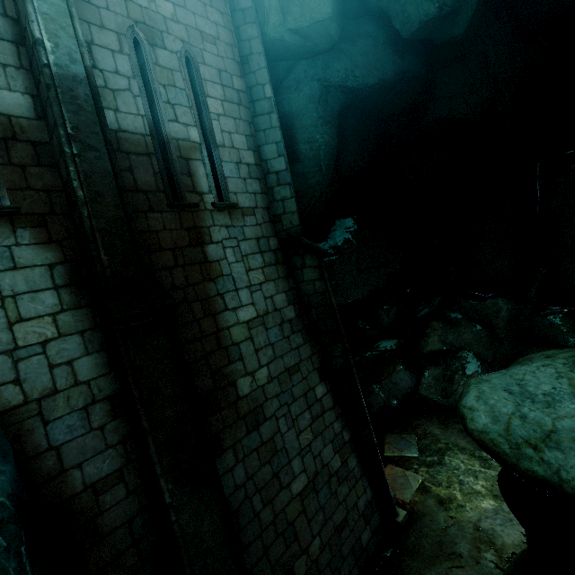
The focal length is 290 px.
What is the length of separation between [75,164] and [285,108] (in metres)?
5.63

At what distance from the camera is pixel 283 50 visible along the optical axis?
686 centimetres

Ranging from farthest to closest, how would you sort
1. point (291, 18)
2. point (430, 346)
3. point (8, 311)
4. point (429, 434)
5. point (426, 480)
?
point (430, 346) → point (429, 434) → point (426, 480) → point (291, 18) → point (8, 311)

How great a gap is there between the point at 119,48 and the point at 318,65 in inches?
183

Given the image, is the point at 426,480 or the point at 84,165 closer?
the point at 84,165

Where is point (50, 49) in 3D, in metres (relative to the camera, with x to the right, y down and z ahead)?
(-3.03, -3.04, 3.68)

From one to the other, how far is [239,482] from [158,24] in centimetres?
840

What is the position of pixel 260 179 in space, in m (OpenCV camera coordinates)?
(-0.63, -2.51, 6.66)

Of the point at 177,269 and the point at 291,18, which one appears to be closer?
the point at 177,269

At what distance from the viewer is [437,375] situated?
1188cm

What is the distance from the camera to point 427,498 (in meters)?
7.95

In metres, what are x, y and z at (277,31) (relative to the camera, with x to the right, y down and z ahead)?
(-0.23, -5.75, 6.46)

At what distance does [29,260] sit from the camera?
3766 millimetres

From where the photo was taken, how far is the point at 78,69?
387cm

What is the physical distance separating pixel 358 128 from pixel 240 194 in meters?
5.32

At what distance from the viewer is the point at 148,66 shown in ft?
16.8

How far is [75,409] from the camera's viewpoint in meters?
3.79

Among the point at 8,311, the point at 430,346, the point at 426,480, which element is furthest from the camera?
the point at 430,346

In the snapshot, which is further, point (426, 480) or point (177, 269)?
point (426, 480)

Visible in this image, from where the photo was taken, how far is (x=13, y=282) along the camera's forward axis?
3637mm

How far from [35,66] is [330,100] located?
6446 mm

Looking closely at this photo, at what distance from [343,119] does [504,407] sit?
837cm

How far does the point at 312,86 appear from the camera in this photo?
7.43 m
